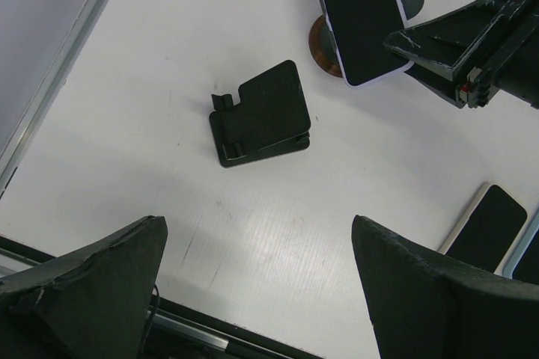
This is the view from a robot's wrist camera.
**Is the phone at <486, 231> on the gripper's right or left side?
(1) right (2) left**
1

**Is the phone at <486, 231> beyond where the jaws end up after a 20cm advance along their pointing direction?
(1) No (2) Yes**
1

